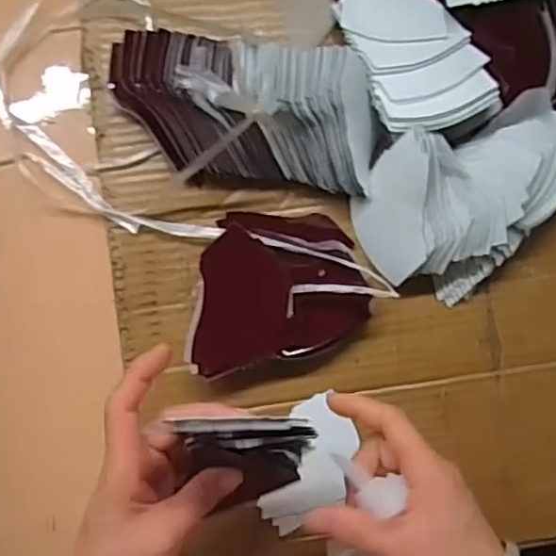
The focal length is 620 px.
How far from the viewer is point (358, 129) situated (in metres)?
0.46

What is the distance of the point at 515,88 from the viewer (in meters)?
0.47

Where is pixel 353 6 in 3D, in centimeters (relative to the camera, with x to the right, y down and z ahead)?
(5.8, -20.7, 48.3)

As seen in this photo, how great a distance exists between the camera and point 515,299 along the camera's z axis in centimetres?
49.9

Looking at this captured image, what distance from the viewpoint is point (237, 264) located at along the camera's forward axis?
447 millimetres

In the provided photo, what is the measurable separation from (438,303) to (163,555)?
0.914 ft

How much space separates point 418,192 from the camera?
1.476 ft

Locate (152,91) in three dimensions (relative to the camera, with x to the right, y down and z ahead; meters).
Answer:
(-0.091, -0.134, 0.458)

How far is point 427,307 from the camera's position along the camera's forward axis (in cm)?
49.2

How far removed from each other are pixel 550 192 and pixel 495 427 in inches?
7.27

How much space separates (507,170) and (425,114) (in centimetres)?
7.3

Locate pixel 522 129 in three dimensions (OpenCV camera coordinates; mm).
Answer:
(182, -110, 468)

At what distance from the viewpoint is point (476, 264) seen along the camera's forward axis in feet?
1.57

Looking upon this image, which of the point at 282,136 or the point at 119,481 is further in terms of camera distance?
the point at 282,136

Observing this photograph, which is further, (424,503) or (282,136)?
(282,136)

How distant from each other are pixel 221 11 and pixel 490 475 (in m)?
0.42

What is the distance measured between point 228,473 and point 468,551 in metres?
0.14

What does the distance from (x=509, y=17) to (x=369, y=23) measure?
101 millimetres

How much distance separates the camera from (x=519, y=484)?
18.96 inches

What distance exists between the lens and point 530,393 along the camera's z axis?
1.612ft

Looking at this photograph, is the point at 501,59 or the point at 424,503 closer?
the point at 424,503
